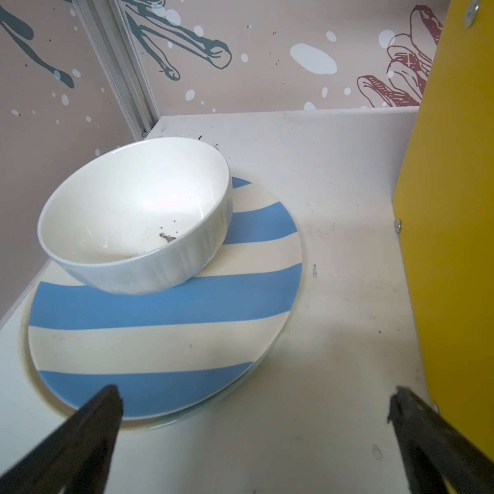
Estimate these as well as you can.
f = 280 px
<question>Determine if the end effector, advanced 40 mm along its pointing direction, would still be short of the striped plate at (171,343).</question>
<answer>Yes</answer>
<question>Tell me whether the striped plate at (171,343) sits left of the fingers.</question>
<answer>Yes</answer>
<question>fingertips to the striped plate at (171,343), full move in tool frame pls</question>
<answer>Left: 56 mm / down: 48 mm / forward: 69 mm</answer>
